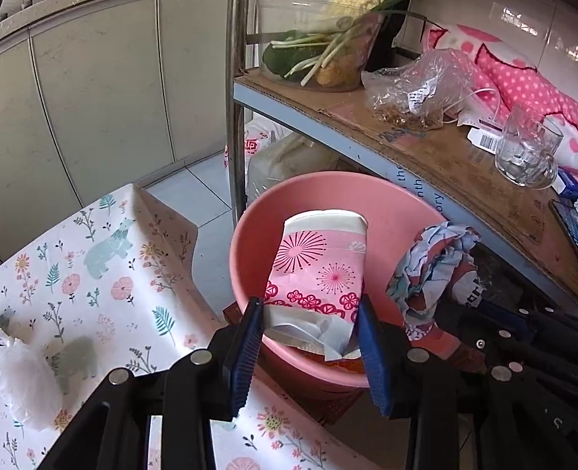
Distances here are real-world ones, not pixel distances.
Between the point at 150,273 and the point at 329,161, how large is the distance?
464 millimetres

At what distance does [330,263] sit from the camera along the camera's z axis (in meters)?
0.13

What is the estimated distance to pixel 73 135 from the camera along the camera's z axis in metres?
0.65

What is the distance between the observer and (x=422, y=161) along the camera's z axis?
0.29 metres

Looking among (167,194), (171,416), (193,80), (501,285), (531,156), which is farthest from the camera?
(167,194)

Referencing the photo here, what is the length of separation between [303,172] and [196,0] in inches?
27.99

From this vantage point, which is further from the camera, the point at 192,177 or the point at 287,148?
the point at 192,177

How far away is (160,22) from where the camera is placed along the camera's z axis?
62.2 centimetres

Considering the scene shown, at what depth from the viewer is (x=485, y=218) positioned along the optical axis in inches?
9.96

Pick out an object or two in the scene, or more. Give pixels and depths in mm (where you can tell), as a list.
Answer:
- paper cup [320, 269]: 130 mm
- white wad [24, 374]
- table [137, 288]: 209 mm

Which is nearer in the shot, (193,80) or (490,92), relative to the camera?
(490,92)

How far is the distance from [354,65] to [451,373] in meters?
0.46

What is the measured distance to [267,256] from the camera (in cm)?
29.6

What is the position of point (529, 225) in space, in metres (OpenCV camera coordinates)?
(0.269, -0.010, 0.236)

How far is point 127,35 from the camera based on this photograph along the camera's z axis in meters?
0.58

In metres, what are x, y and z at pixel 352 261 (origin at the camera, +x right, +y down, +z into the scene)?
(0.029, 0.012, 0.130)

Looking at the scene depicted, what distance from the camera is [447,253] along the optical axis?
0.15m

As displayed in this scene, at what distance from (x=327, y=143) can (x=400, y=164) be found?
12.3 centimetres
